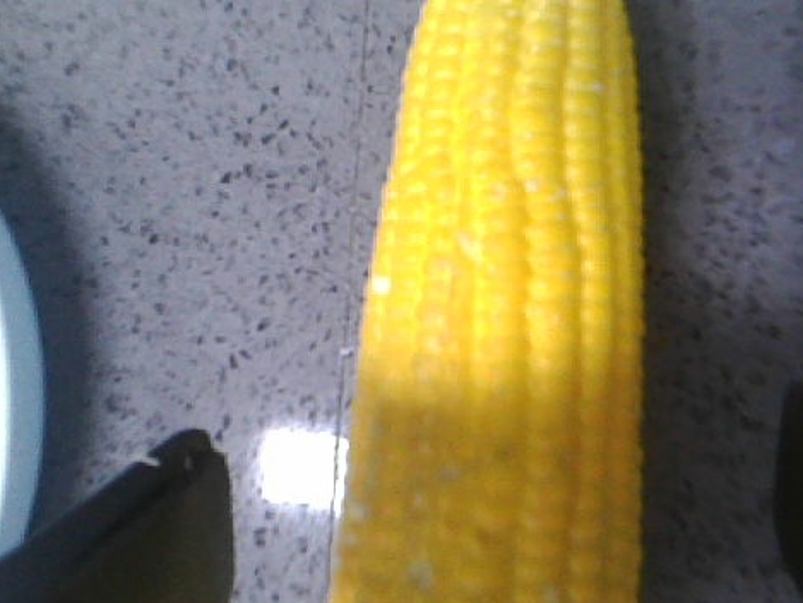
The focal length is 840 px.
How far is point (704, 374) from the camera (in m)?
0.164
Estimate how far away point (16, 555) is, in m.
0.083
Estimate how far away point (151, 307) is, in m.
0.195
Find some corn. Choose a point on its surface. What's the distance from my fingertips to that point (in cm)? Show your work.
Where the fingertips would meet: at (514, 485), depth: about 11.7 cm
Corn: at (488, 538), depth: about 12.4 cm
Ahead = object depth - fingertip depth = 12.4 - 11.7 = 0.7 cm
Right of the fingertips: about -0.4 cm
Down from the fingertips: about 1.0 cm
Straight-line distance = sqrt(ahead^2 + right^2 + down^2) = sqrt(0.7^2 + (-0.4)^2 + 1.0^2) = 1.3 cm
